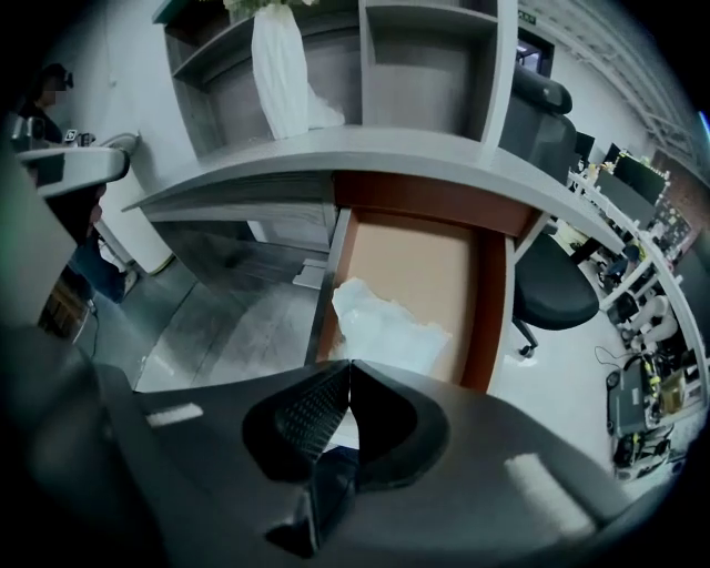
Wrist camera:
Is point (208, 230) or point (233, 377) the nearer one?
point (208, 230)

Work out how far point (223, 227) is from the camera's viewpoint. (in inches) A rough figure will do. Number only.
24

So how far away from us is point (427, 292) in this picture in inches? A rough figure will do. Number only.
8

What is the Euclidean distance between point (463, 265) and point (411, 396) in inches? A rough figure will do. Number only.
7

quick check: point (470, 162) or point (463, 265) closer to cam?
point (470, 162)

